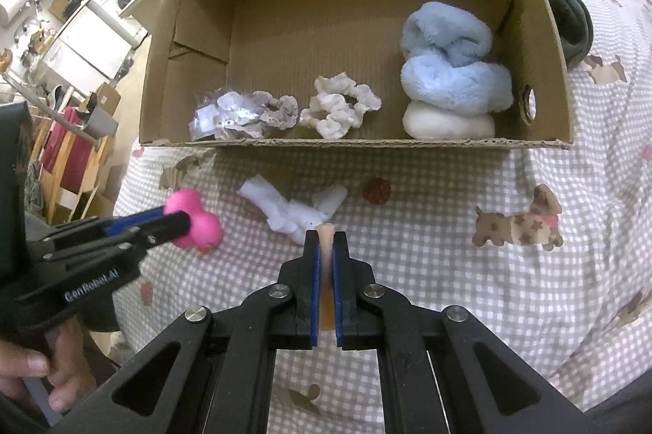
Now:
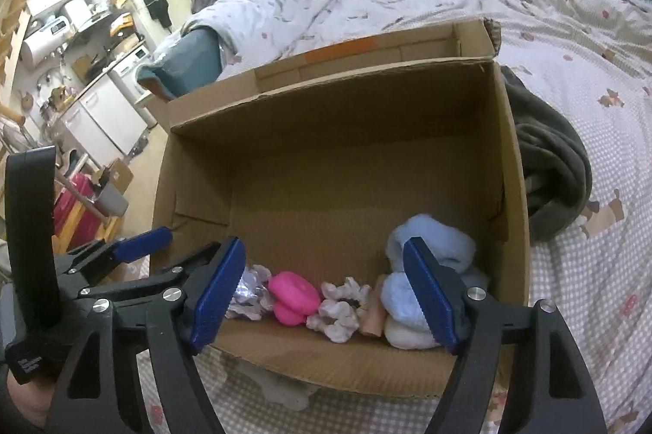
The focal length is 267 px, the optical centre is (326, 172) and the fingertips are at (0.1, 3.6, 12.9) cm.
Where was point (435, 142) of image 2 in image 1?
out of view
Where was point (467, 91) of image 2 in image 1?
out of view
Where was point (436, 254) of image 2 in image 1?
[455, 28]
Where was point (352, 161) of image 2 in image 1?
out of view
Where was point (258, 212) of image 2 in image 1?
[261, 41]
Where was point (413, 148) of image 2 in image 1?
out of view
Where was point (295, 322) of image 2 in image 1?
[292, 125]
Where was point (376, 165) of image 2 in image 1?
out of view
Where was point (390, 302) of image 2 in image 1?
[412, 77]
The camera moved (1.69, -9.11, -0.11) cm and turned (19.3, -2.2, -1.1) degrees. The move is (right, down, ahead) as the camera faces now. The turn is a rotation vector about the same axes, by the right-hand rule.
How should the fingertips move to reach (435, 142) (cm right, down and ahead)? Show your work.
Same point in image 1: out of view, so can't triangulate
Estimated depth ≈ 22.1 cm
Right of the camera ≈ 9.7 cm
Down from the camera ≈ -2.6 cm
Offset = (right, down, depth) - fingertips = (9.7, -2.6, 22.1) - (0.1, 3.6, 12.9) = (9.6, -6.2, 9.2) cm
Would the fingertips close on that exact spot? no
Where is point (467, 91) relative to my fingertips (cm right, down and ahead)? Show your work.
Same point in image 1: out of view, so can't triangulate
Estimated depth ≈ 15.1 cm
Right of the camera ≈ 9.2 cm
Down from the camera ≈ -5.3 cm
Offset = (right, down, depth) - fingertips = (9.2, -5.3, 15.1) - (0.1, 3.6, 12.9) = (9.1, -8.9, 2.2) cm
Would the fingertips close on that exact spot? no
